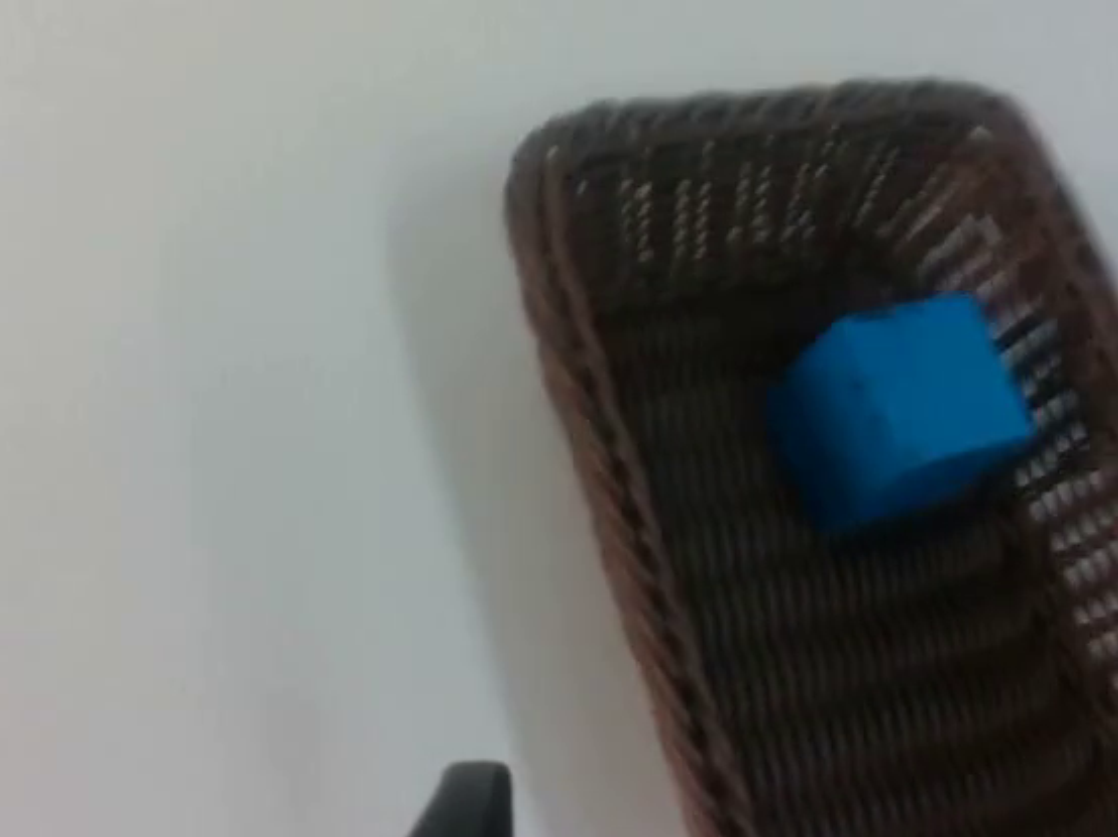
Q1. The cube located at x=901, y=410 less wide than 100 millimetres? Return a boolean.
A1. True

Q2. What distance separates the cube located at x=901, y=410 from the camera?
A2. 13.9 inches.

